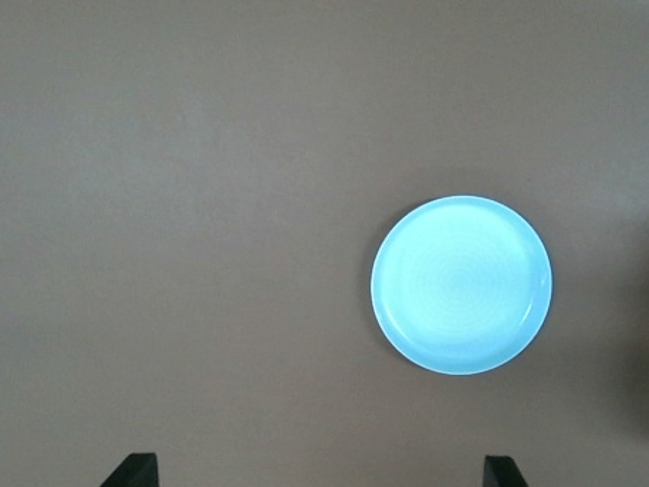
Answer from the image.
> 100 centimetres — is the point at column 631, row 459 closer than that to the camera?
yes
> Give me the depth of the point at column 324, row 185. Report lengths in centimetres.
Maybe 58.3 centimetres.
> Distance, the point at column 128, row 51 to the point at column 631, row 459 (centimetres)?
Around 69.2 centimetres, point to point.
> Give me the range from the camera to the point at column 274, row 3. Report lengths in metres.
It's 0.580 metres away.
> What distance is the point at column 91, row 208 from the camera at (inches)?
23.7 inches from the camera.
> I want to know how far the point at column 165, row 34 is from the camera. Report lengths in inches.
About 23.2 inches from the camera.
